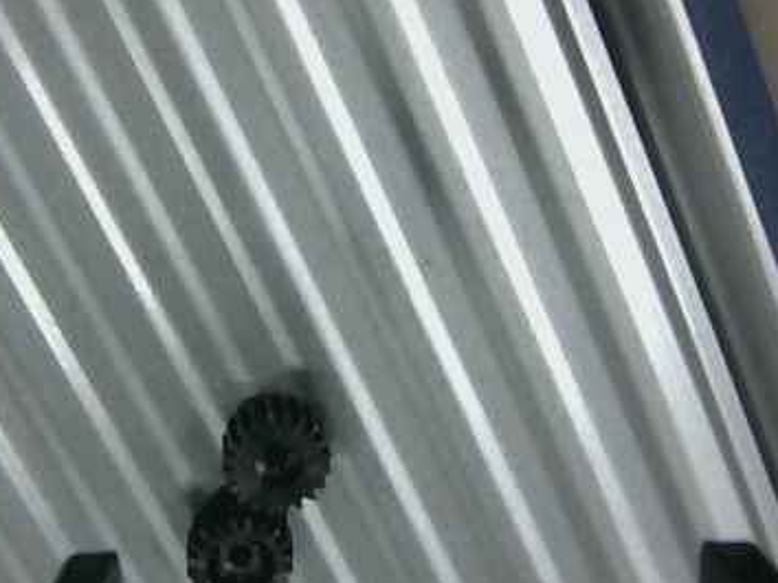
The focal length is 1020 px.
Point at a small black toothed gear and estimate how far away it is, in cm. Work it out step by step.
Position in the image: (273, 438)
Edges: (275, 392), (275, 511)
Size in pixels = 511 - 392 = 119 px
Actual size ≈ 2.3 cm
Distance = focal length × actual size / size in pixels = 1020 × 2.3 / 119 = 19.7 cm
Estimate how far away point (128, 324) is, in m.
0.201
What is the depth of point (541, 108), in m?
0.197
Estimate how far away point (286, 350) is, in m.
0.205
